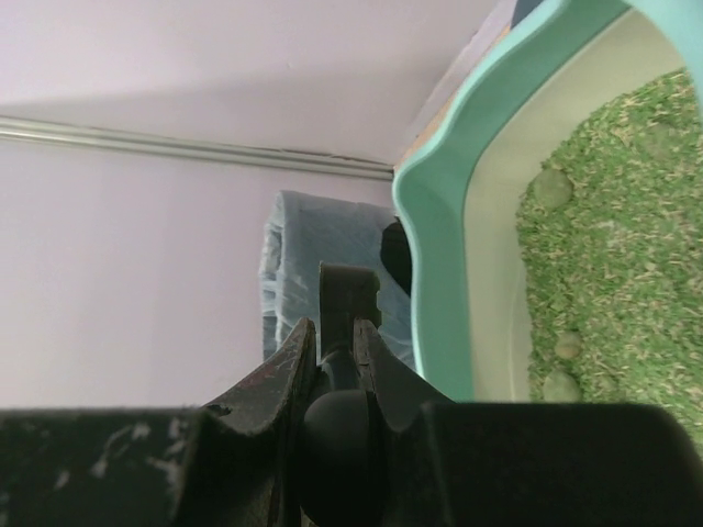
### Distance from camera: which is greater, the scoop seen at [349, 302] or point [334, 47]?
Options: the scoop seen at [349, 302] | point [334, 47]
point [334, 47]

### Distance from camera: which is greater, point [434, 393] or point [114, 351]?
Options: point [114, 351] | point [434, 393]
point [114, 351]

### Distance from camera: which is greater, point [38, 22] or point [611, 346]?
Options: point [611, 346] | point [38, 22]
point [38, 22]

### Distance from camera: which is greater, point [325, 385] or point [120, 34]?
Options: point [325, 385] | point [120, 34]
point [120, 34]

